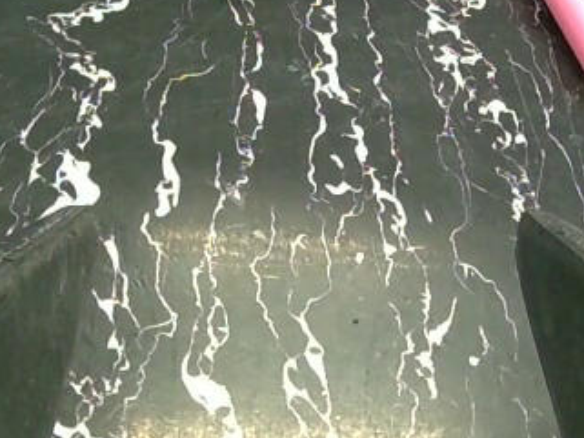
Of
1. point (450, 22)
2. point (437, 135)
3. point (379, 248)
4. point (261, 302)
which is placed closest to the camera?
point (261, 302)

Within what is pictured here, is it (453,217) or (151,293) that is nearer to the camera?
(151,293)

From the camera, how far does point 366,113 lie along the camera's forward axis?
0.490 m

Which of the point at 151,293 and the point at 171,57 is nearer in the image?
the point at 151,293

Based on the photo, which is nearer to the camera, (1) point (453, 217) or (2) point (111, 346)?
(2) point (111, 346)

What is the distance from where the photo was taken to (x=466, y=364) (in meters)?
0.426

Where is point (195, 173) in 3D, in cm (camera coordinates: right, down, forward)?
(-5.9, -2.8, 43.8)

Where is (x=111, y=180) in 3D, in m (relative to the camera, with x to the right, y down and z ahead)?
(-0.106, -0.023, 0.423)

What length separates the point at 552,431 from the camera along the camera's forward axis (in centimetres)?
42.0

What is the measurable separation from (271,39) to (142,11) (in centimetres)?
9.1

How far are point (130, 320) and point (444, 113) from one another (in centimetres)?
26.3

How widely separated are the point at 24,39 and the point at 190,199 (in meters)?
0.153

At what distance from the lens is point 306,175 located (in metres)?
0.456

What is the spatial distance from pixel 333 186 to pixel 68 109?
172 millimetres

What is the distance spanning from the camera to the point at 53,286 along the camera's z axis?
131 millimetres

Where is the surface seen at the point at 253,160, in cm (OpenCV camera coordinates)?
(-2.4, -3.7, 45.2)

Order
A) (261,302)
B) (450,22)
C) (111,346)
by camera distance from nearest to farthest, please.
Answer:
(111,346)
(261,302)
(450,22)

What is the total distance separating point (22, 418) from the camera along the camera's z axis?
120mm

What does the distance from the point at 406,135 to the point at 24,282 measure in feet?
1.307

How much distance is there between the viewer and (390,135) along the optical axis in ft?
1.597

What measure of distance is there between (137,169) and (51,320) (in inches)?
12.09

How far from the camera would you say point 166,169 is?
1.425 feet

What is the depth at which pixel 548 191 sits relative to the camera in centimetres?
49.9
